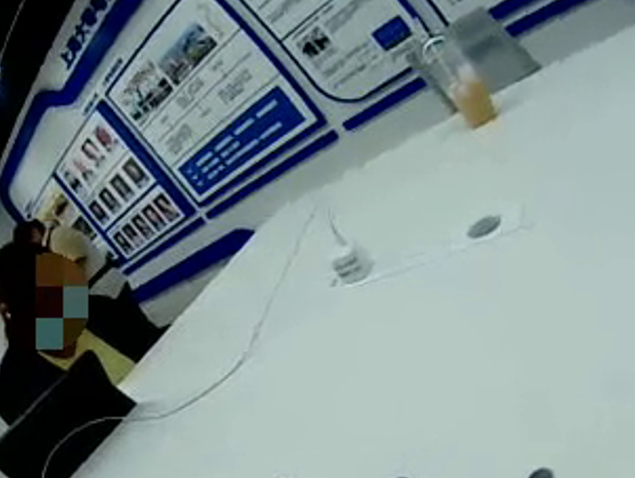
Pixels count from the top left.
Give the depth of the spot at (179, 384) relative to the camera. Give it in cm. about 58.7 cm
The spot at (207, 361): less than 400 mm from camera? no
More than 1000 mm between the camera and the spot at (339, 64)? yes
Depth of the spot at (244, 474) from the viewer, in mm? about 326 mm
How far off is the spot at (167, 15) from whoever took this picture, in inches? about 89.1 in
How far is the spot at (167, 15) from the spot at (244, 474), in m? about 2.579 m
